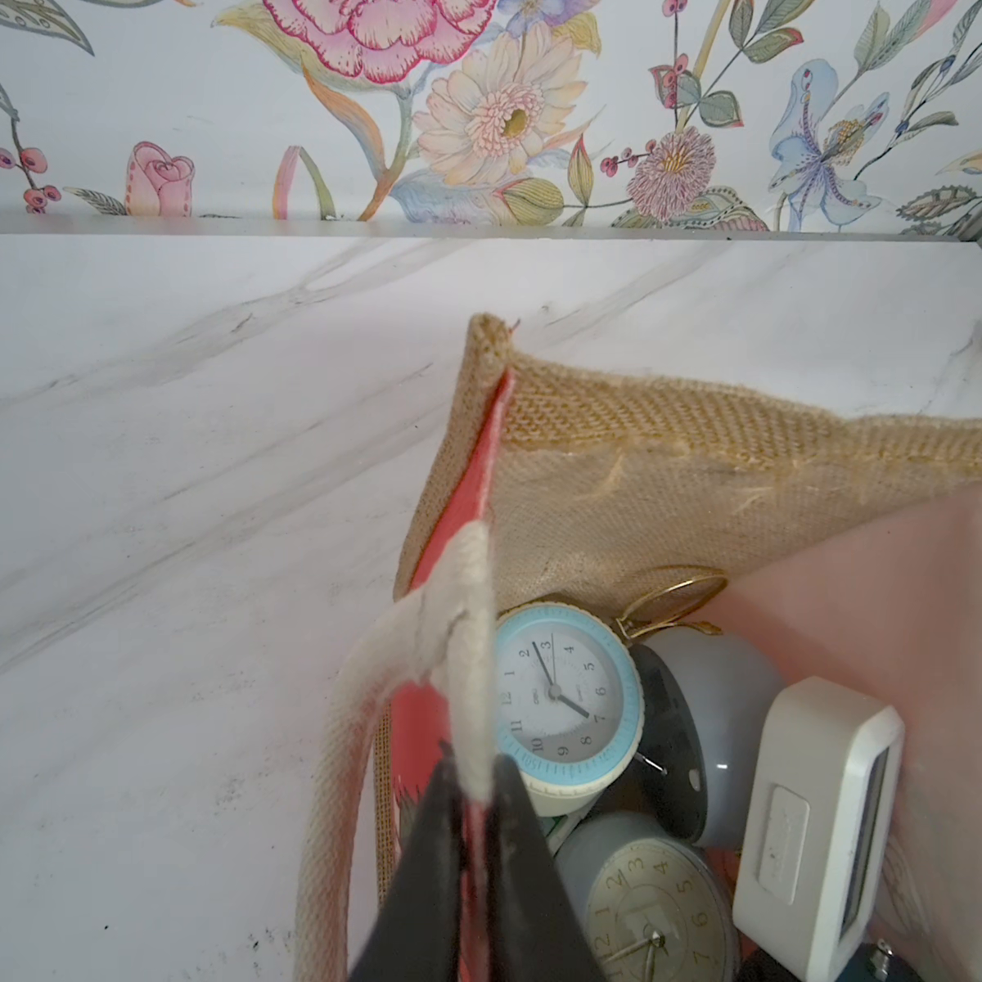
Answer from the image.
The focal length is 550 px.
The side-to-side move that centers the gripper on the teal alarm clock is 4 centimetres to the right.
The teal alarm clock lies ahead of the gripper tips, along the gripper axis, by 11 centimetres.
